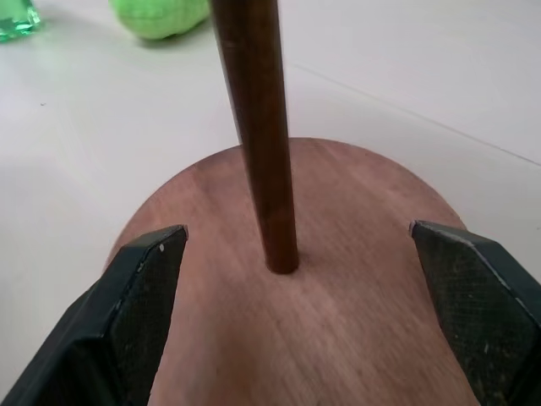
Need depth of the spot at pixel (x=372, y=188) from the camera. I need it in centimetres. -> 15.0cm.
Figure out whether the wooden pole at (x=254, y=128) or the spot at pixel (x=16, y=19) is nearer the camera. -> The wooden pole at (x=254, y=128).
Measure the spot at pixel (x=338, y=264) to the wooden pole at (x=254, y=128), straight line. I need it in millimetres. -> 71mm.
